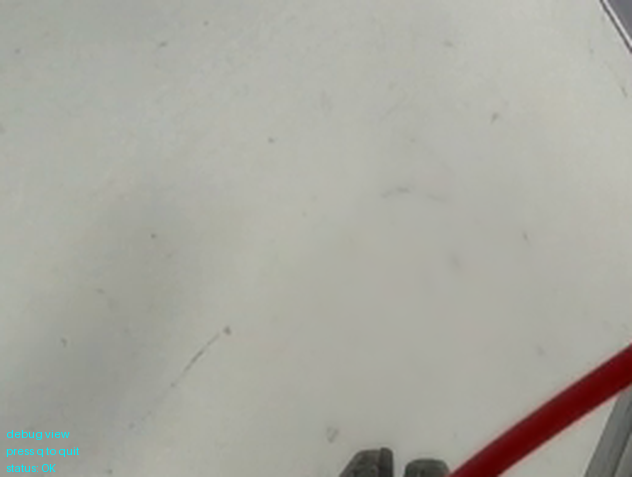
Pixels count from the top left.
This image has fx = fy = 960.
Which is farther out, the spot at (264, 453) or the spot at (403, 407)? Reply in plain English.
The farther one is the spot at (403, 407).
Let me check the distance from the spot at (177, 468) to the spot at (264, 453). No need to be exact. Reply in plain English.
That's roughly 31 mm.
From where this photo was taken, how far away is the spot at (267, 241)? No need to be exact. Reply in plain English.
Maybe 319 mm.
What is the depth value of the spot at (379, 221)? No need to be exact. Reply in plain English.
Estimated at 356 mm.
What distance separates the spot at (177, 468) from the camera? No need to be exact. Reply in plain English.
269 mm.
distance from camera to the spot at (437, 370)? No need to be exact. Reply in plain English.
About 349 mm.
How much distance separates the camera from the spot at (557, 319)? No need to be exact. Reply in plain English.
Around 410 mm.
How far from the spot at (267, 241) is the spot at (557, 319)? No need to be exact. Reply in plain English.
It's about 155 mm.
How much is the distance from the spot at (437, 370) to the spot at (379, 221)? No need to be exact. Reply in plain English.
59 mm
